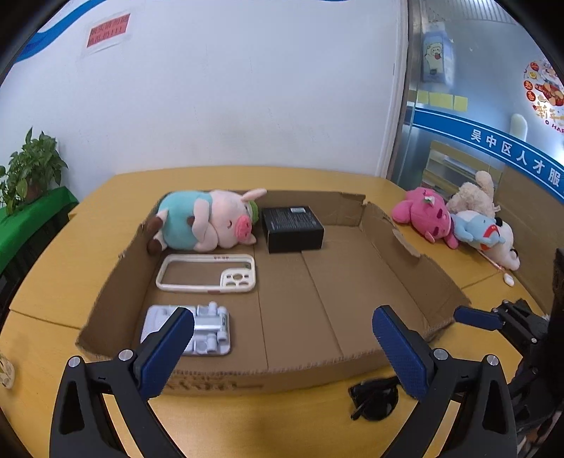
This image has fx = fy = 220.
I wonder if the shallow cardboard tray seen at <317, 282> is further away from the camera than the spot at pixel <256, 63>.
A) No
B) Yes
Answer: A
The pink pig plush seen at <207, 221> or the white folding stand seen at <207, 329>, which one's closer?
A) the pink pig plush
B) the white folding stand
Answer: B
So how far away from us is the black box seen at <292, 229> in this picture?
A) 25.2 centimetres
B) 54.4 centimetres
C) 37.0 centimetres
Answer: C
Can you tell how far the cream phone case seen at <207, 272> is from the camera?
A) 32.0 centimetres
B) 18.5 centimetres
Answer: A
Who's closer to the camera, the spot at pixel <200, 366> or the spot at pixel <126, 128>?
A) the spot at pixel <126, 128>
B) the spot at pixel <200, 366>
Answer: B
